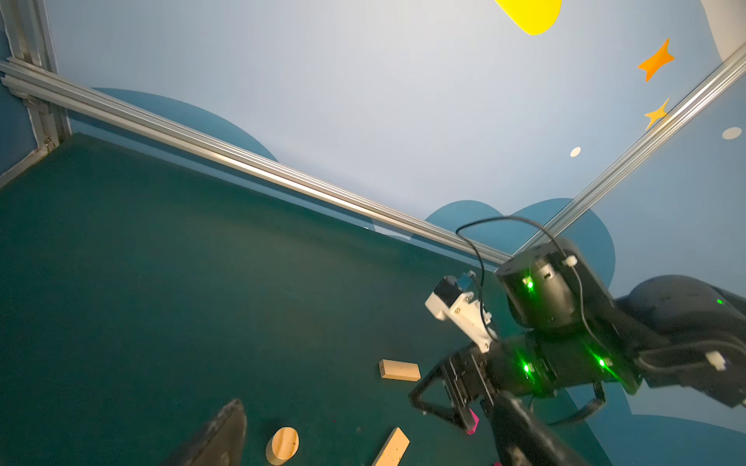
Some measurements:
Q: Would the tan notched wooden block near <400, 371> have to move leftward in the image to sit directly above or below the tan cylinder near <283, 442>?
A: yes
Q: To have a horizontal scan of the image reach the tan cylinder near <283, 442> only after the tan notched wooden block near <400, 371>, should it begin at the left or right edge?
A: right
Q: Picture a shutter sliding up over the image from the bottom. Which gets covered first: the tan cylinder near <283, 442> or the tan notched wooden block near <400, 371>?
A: the tan cylinder
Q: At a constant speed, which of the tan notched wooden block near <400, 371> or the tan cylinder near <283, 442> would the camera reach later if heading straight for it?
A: the tan notched wooden block
